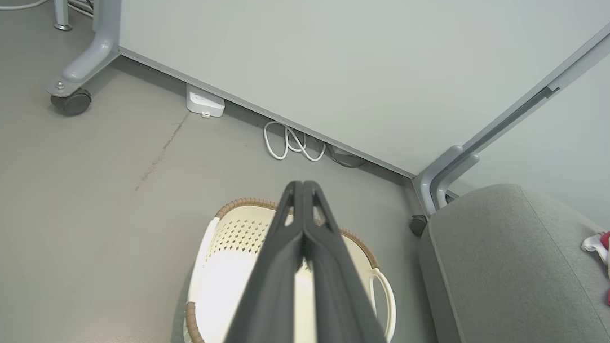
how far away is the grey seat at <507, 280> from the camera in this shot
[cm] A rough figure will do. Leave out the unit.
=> 47
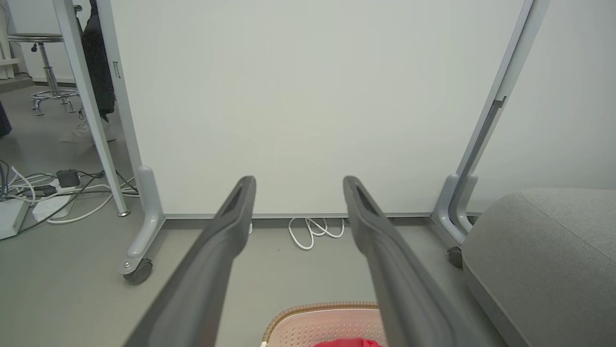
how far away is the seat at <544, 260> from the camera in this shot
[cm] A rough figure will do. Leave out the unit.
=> 41
